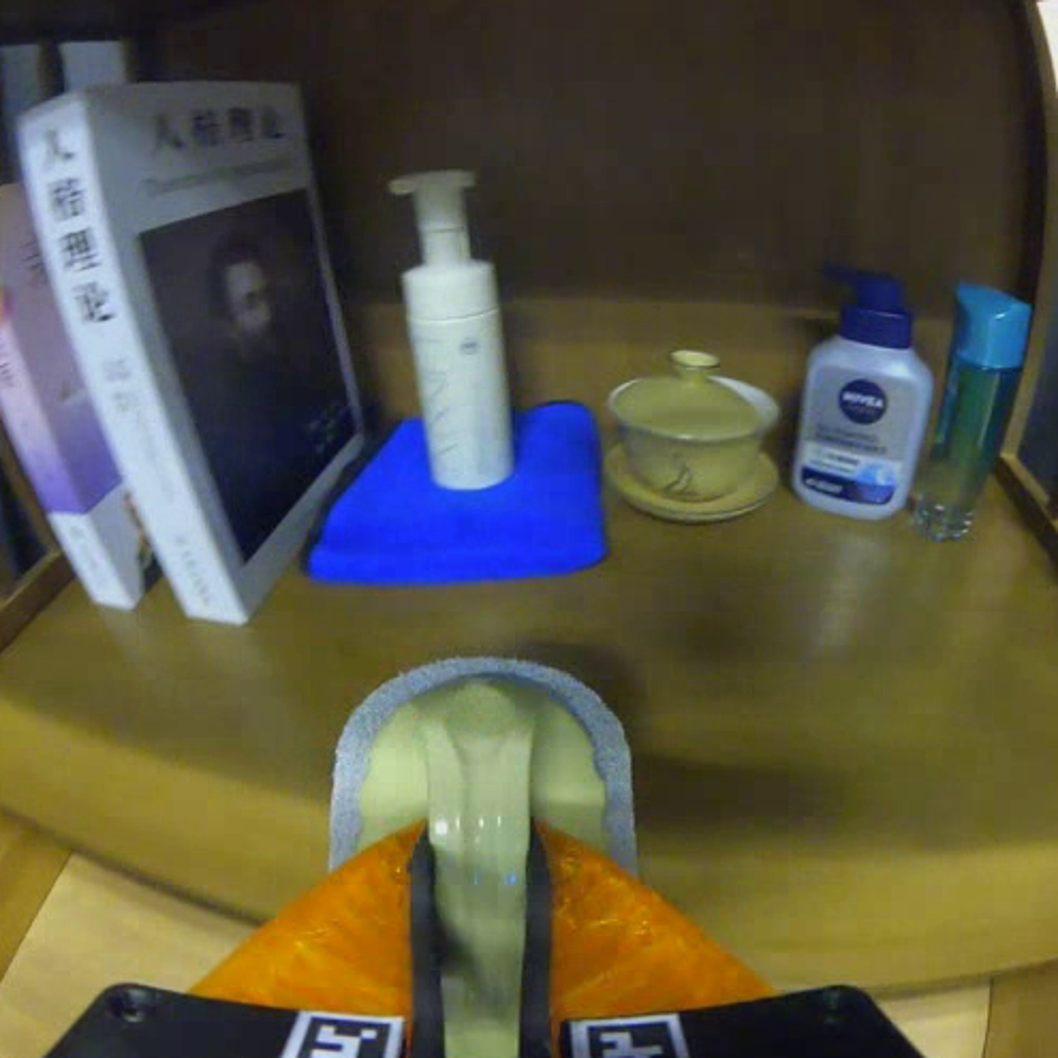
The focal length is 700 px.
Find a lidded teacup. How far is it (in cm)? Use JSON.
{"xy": [689, 430], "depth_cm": 29.0}
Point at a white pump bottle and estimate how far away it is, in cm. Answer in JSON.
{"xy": [456, 336], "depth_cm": 30.2}
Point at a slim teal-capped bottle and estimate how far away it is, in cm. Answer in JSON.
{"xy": [971, 409], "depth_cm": 25.1}
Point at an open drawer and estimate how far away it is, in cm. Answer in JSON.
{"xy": [78, 954], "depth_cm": 25.1}
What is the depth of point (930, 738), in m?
0.206
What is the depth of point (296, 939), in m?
0.089
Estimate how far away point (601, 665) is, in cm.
25.9
